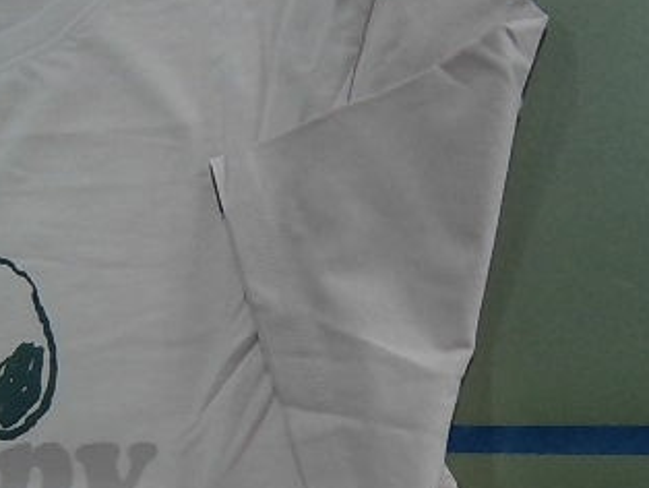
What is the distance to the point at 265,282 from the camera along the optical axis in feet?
1.21

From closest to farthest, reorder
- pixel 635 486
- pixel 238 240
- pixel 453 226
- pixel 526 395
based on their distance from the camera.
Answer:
pixel 635 486, pixel 526 395, pixel 453 226, pixel 238 240

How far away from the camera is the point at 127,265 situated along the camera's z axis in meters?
0.40

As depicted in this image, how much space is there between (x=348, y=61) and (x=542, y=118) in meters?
0.08

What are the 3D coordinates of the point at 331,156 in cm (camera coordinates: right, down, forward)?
(0.3, -3.4, 37.6)

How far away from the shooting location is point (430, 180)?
360 millimetres

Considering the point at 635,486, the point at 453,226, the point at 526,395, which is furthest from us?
the point at 453,226

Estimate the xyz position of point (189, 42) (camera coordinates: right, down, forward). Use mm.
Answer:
(-57, -84, 415)

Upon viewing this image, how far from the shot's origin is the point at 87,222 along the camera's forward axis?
40.7cm

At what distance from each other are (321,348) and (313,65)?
11.7 centimetres

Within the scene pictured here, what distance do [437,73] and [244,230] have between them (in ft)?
0.31

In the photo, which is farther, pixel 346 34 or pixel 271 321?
pixel 346 34

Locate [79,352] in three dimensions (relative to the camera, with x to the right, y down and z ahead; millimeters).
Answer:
(-100, 45, 391)

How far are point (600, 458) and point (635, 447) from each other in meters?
0.01

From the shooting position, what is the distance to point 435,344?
0.34 m

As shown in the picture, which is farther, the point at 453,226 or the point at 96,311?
the point at 96,311

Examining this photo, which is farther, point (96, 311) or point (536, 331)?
point (96, 311)

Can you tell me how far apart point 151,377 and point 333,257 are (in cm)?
8.7

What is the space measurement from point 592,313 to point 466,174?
0.229 ft

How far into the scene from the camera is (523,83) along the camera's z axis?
36.1cm

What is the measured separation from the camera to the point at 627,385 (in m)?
0.32

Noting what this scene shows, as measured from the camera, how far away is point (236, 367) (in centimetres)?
36.6

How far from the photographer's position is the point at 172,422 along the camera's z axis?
368mm
